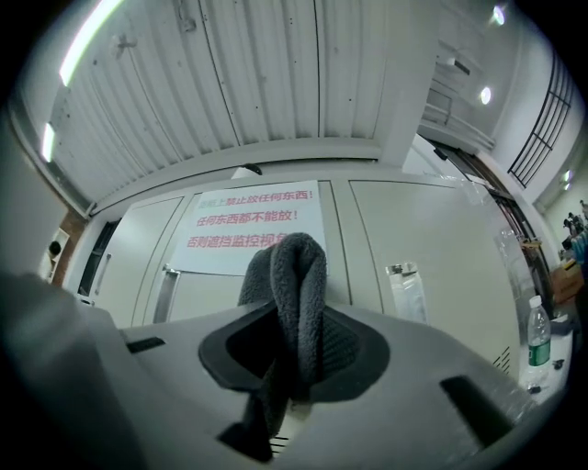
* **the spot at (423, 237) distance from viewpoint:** 6 inches
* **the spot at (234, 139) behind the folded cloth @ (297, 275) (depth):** 39 inches
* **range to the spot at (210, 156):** 45 inches
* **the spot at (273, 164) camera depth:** 44 inches
